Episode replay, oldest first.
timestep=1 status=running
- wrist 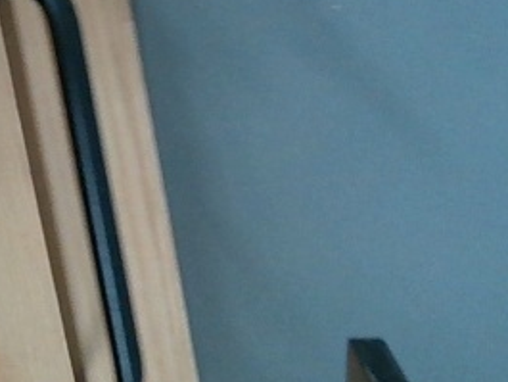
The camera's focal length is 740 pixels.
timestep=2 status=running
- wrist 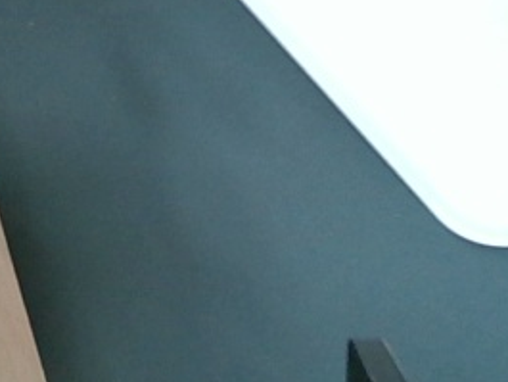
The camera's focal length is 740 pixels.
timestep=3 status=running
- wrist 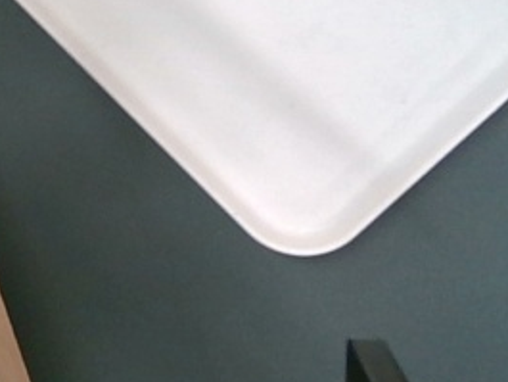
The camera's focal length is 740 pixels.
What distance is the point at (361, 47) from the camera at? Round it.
It's 13 inches away.
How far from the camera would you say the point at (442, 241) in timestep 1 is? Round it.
Looks like 15 inches.
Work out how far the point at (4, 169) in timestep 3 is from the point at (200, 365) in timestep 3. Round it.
6 inches or so.
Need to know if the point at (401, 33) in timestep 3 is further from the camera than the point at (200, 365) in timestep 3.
no
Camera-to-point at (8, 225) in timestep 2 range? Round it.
Around 16 inches.
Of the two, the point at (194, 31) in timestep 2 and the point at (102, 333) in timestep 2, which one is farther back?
That's the point at (102, 333) in timestep 2.
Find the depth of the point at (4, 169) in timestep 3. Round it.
The point at (4, 169) in timestep 3 sits about 15 inches away.
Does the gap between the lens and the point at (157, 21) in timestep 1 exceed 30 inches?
no
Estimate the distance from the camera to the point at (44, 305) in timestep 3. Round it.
Looks like 16 inches.
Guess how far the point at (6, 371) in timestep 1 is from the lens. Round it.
It's 8 inches away.
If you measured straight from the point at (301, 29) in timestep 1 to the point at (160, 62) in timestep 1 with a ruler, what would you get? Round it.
Approximately 3 inches.
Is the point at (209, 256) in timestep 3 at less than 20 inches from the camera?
yes
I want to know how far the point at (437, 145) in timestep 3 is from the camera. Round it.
Close to 13 inches.
